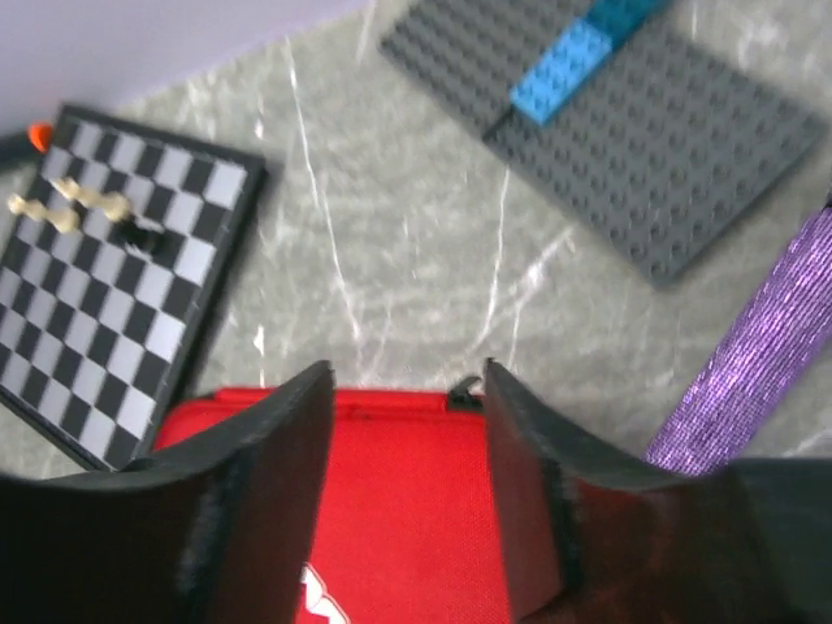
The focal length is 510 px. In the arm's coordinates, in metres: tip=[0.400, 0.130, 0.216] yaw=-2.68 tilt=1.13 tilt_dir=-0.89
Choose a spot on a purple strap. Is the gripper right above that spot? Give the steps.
Purple strap: at (781, 330)
Where the gripper would land: (549, 396)
Error right in the picture ~ 0.125 m
Error up in the picture ~ 0.029 m
Picture right, in the arm's axes = (cos(yaw), sin(yaw)) = (cos(-2.68), sin(-2.68)) = (-0.895, -0.445)
Picture up, in the arm's axes = (-sin(yaw), cos(yaw)) = (0.445, -0.895)
Move = error right * picture right + error up * picture up = 0.125 * (-0.895, -0.445) + 0.029 * (0.445, -0.895) = (-0.099, -0.082) m
New position = tip + move = (0.400, 0.130) + (-0.099, -0.082) = (0.301, 0.048) m
Length of the move = sqrt((-0.099)**2 + (-0.082)**2) = 0.129 m
Lined up (within 0.02 m)? 0.129 >= 0.02, so no
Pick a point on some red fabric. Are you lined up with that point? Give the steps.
Red fabric: at (406, 551)
Where the gripper would land: (549, 396)
Error right in the picture ~ -0.052 m
Error up in the picture ~ -0.077 m
Picture right, in the arm's axes = (cos(yaw), sin(yaw)) = (cos(-2.68), sin(-2.68)) = (-0.895, -0.445)
Picture up, in the arm's axes = (-sin(yaw), cos(yaw)) = (0.445, -0.895)
Move = error right * picture right + error up * picture up = -0.052 * (-0.895, -0.445) + (-0.077) * (0.445, -0.895) = (0.012, 0.092) m
New position = tip + move = (0.400, 0.130) + (0.012, 0.092) = (0.412, 0.222) m
Length of the move = sqrt(0.012**2 + 0.092**2) = 0.093 m
Lined up (within 0.02 m)? 0.093 >= 0.02, so no
